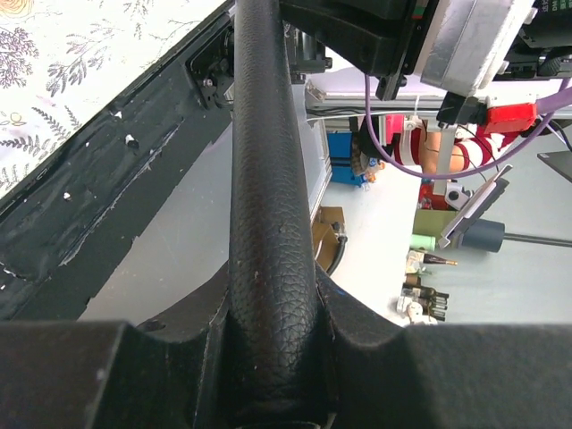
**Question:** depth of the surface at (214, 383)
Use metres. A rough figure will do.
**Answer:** 0.07 metres

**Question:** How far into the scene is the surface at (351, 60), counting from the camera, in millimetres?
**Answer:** 201 millimetres

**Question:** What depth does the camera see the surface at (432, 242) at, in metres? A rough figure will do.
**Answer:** 2.59 metres

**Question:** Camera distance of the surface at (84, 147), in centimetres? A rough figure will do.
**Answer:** 33 centimetres

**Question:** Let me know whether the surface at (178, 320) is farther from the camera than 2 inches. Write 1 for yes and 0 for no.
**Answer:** 1

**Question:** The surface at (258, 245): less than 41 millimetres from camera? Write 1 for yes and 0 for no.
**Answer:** 0

